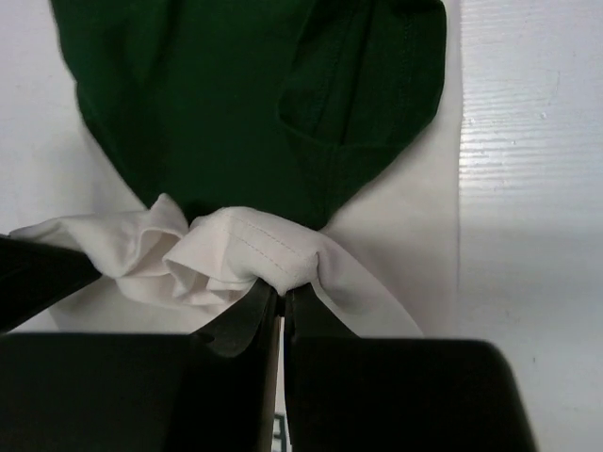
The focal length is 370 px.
### Along the viewing direction, how far away is the surface at 218,35?
24.0cm.

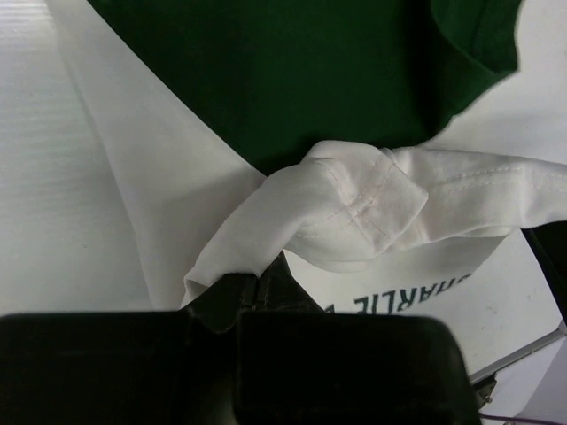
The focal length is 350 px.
### Along the viewing direction, how far away is the surface at 517,258?
40.2cm.

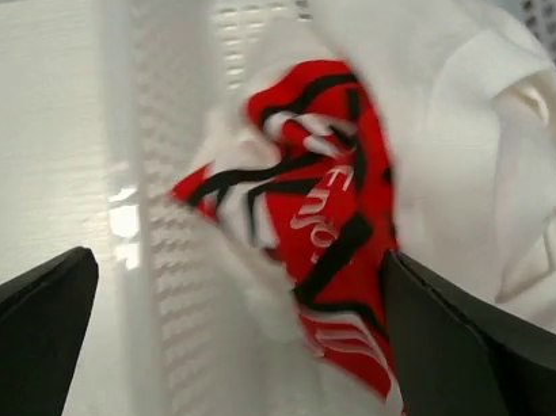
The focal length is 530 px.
### Along the viewing direction, how far away is the surface at 137,151?
22.9cm.

